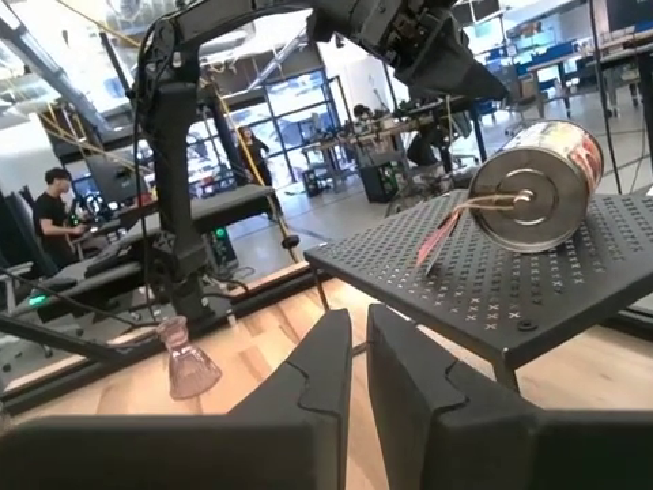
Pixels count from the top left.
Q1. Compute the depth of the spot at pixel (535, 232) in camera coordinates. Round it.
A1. 29 centimetres

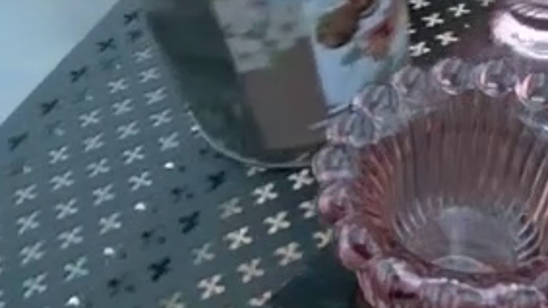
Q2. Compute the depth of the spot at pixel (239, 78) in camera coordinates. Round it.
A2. 16 centimetres

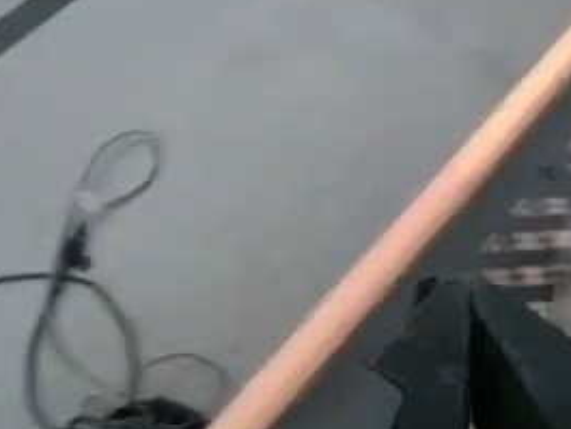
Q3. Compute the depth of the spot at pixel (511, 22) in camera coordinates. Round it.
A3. 138 centimetres

